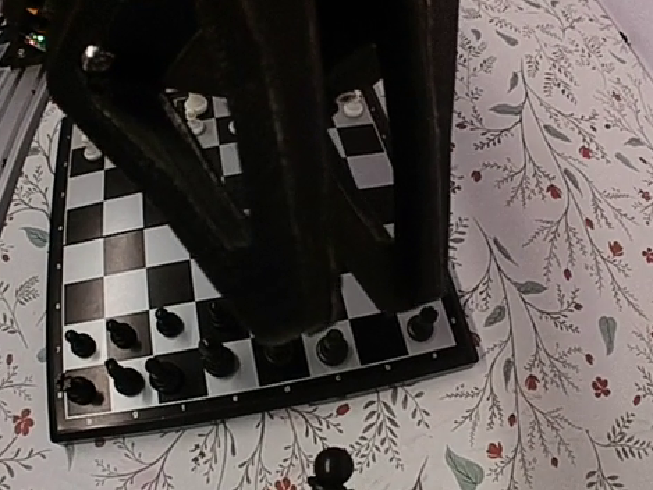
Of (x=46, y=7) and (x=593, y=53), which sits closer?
(x=46, y=7)

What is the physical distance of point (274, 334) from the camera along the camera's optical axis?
0.234 ft

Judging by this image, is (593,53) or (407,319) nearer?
(407,319)

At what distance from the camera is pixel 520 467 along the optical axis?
27.2cm

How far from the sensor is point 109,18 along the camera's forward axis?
2.80 inches

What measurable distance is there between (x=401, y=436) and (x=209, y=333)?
138 mm

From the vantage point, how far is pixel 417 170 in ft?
0.292

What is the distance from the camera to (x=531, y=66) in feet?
1.547

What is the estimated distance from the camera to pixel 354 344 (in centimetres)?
29.1

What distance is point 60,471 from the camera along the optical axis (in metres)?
0.250

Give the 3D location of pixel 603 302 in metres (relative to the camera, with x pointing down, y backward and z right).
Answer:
(0.043, -0.334, 0.222)

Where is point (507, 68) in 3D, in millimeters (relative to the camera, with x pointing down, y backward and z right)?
(-190, -464, 195)

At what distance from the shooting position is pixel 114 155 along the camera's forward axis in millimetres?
81

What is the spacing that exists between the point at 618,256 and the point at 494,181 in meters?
0.128

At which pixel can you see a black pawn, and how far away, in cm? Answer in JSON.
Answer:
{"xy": [332, 469], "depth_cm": 8.9}

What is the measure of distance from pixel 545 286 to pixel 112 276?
317 millimetres

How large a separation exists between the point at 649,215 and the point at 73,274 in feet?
1.627

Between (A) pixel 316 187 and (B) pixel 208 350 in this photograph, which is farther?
(B) pixel 208 350
